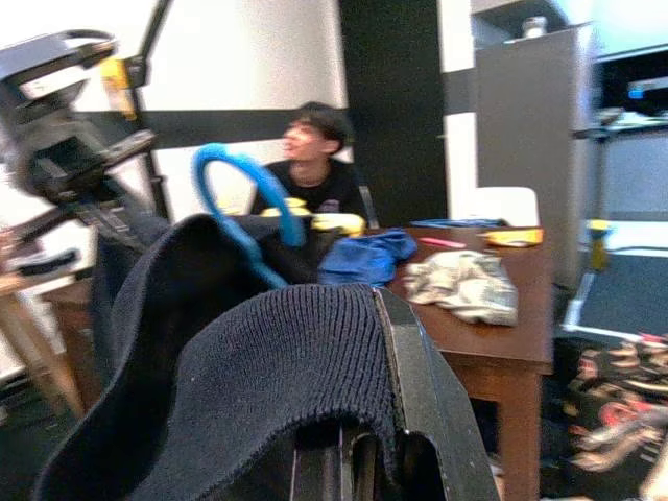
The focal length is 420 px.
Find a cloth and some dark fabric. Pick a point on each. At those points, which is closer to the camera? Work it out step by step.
Cloth: pixel (467, 282), depth ≈ 71.3 cm
Dark fabric: pixel (170, 432), depth ≈ 9.9 cm
Depths: 9.9 < 71.3
Answer: dark fabric
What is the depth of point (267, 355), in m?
0.087
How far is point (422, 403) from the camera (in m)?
0.067
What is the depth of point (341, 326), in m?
0.080
